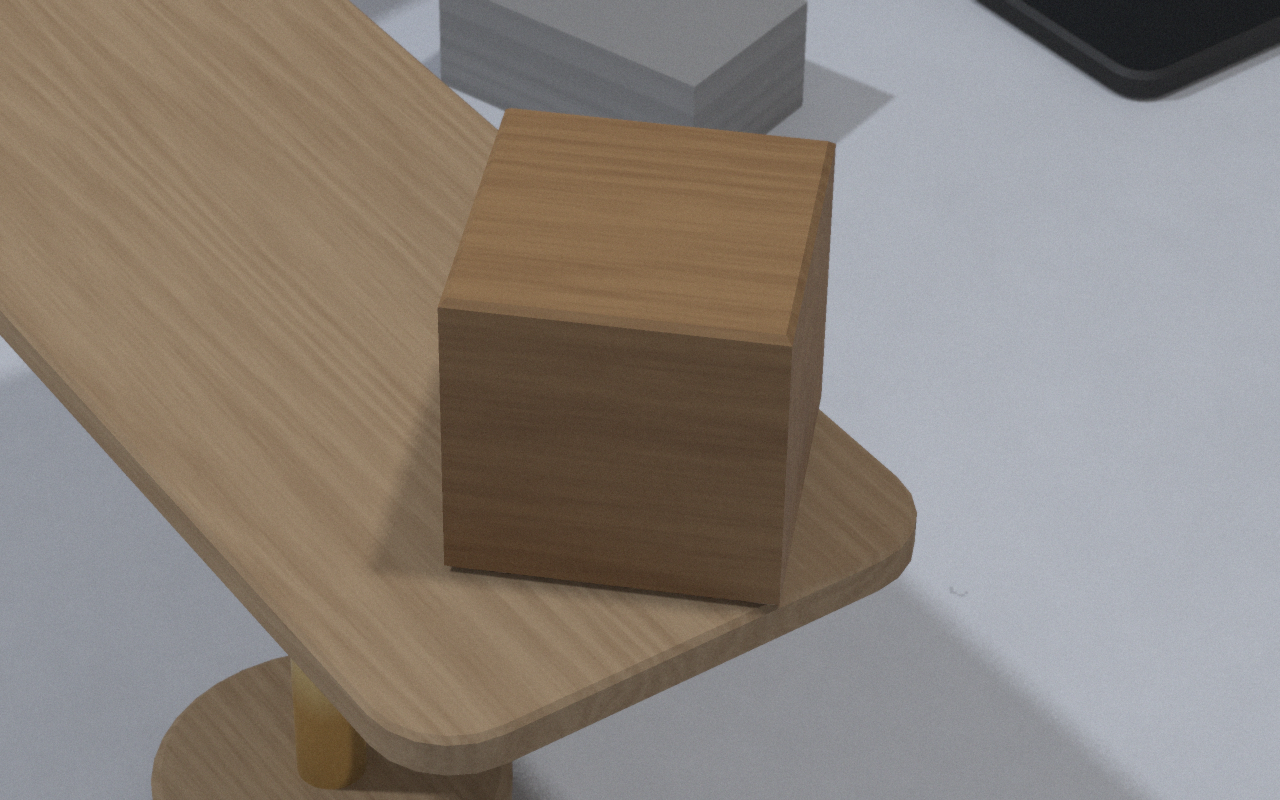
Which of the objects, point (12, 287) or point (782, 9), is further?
point (782, 9)

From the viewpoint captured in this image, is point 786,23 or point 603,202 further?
point 786,23

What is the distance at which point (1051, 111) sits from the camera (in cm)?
88.9

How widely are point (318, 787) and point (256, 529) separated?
0.135 metres

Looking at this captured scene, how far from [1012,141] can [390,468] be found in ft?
1.090

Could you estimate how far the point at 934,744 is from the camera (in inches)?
28.22

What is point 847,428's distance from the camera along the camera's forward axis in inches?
31.22

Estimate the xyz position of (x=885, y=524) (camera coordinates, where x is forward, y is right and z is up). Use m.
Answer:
(0.572, 0.038, -0.019)

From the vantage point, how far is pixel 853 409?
31.42 inches

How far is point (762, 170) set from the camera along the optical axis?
21.92 inches

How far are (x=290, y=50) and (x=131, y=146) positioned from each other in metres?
0.041

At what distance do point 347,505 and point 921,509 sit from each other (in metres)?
0.224

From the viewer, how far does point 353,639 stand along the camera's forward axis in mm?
550

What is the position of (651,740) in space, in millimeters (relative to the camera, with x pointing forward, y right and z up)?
(717, 2, -66)

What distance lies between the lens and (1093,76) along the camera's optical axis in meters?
0.898

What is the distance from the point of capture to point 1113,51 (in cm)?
89.5

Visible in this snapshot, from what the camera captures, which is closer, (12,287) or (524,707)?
(524,707)
